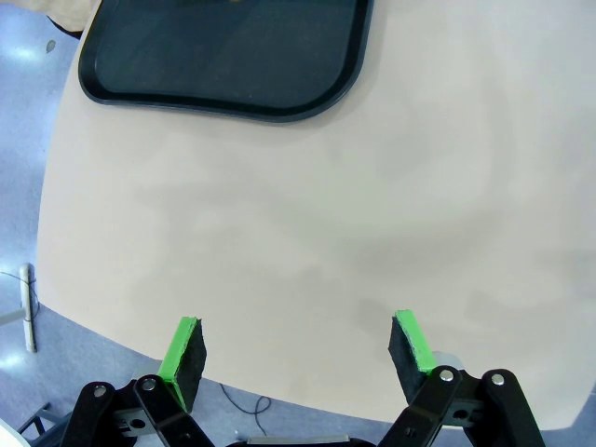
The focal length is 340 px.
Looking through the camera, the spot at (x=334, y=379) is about 24 cm away.
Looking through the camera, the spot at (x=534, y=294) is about 22 cm away.
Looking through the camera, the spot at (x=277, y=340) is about 25 cm away.
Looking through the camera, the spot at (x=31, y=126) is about 123 cm away.
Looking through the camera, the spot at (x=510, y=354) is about 22 cm away.
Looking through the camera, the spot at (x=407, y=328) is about 11 cm away.
